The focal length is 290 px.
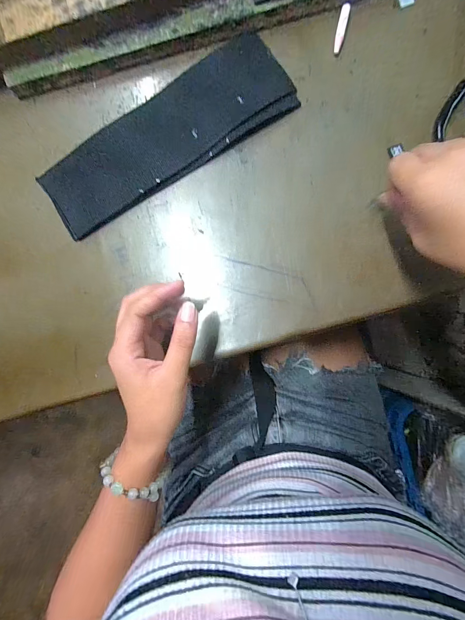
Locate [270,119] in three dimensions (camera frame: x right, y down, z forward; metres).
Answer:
(0.038, -0.191, 0.295)

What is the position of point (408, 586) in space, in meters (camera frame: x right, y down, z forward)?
(0.095, 0.150, 0.159)

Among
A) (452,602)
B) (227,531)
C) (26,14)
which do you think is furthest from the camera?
(26,14)

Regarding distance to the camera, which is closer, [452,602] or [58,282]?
[452,602]

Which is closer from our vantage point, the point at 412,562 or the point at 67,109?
the point at 412,562

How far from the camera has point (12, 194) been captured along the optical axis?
1.018ft

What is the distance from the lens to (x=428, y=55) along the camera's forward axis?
0.952 feet

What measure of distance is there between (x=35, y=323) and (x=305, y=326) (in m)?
0.272

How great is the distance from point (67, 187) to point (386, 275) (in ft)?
1.077

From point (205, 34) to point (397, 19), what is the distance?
19.3 cm

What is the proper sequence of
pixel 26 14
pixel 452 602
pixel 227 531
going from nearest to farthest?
pixel 452 602, pixel 227 531, pixel 26 14

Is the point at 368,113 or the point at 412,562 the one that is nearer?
the point at 412,562

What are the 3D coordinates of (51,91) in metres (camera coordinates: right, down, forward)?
(-0.189, -0.229, 0.308)

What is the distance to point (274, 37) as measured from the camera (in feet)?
0.971

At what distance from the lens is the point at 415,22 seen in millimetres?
294

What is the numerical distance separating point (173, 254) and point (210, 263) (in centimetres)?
3.9

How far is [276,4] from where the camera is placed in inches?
11.22

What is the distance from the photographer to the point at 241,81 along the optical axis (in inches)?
11.49

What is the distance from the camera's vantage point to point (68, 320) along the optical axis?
0.300m

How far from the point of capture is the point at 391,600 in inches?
6.10

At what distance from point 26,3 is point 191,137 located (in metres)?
0.186

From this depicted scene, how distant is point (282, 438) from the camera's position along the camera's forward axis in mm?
387
